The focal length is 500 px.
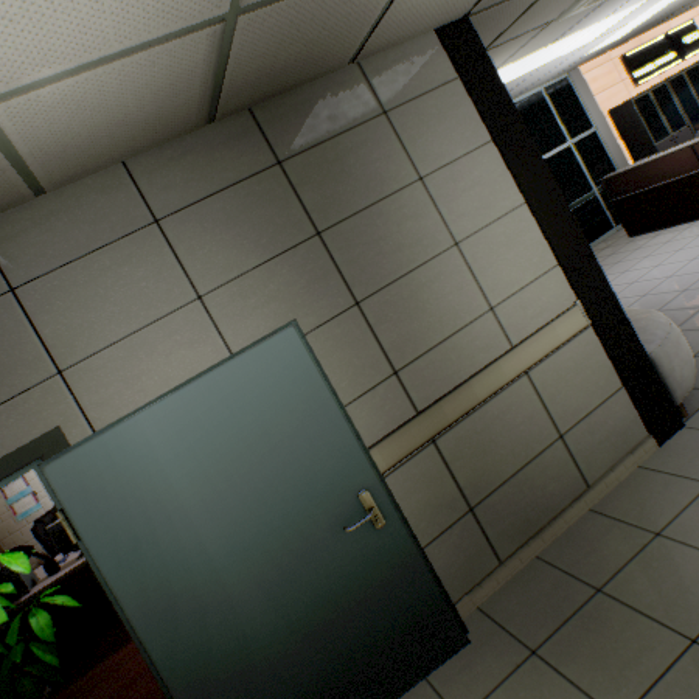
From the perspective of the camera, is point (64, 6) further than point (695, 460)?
No

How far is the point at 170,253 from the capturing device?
104 inches

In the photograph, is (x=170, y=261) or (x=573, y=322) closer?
(x=170, y=261)

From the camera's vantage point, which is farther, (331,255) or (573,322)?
(573,322)

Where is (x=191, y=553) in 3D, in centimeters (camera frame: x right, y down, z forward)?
(-81, 102, 256)

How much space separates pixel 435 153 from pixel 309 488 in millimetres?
2252

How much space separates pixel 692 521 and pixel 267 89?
134 inches

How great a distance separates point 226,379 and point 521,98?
31.8ft

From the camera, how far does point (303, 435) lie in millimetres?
2711

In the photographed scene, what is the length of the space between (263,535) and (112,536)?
75 centimetres

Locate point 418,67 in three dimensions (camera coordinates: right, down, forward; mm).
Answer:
(456, -1899, 3232)

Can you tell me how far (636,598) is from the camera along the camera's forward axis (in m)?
2.85

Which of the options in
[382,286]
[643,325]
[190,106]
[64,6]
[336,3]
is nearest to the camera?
[64,6]

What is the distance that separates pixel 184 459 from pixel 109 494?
0.39 metres

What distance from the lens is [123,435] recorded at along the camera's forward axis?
96.0 inches

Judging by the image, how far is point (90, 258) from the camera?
2494 mm

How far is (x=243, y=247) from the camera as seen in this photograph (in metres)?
2.80

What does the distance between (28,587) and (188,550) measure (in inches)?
134

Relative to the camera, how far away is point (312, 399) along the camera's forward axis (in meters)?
2.72

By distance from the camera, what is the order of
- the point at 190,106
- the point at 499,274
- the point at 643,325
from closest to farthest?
1. the point at 190,106
2. the point at 499,274
3. the point at 643,325

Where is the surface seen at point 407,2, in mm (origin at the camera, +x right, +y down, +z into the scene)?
(315, -1905, 2595)

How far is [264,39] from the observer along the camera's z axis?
6.95 feet

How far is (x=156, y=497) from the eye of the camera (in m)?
2.50
